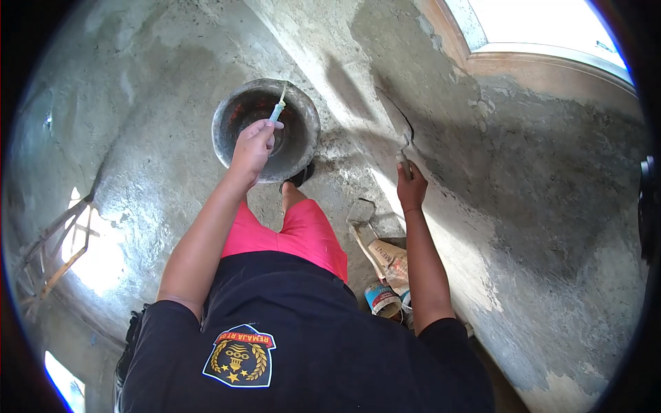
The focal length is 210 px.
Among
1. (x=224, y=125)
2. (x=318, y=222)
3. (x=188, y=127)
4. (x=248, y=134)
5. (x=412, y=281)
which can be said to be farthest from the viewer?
(x=188, y=127)

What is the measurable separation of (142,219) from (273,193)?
945 millimetres

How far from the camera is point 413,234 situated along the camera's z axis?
0.475 m

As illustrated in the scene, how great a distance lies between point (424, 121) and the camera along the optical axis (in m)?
0.414

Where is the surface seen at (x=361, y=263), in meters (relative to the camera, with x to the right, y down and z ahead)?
(0.253, 0.435, 1.695)

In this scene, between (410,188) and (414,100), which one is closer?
(414,100)

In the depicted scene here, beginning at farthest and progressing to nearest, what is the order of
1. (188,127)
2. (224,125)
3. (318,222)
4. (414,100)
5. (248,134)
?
(188,127), (318,222), (224,125), (414,100), (248,134)

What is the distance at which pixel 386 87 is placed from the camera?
0.444 m

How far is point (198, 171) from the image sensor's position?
3.408ft

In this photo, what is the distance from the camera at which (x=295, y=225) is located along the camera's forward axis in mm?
671

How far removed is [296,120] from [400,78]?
373 mm

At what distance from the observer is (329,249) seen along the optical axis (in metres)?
0.608

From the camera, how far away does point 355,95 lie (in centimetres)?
64.6

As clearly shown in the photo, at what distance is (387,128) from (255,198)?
0.882 meters

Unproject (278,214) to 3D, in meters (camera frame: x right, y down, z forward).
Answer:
(-0.329, 0.023, 1.318)

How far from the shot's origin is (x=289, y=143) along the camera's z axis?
0.684 meters

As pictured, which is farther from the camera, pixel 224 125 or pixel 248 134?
pixel 224 125

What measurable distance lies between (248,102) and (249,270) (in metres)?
0.463

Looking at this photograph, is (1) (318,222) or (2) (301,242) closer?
(2) (301,242)

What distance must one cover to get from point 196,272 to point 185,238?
0.057m

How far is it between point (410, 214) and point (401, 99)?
28.2cm

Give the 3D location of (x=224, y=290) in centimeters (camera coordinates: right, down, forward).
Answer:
(-21.0, 15.7, 35.9)

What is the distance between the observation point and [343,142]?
117.2 centimetres
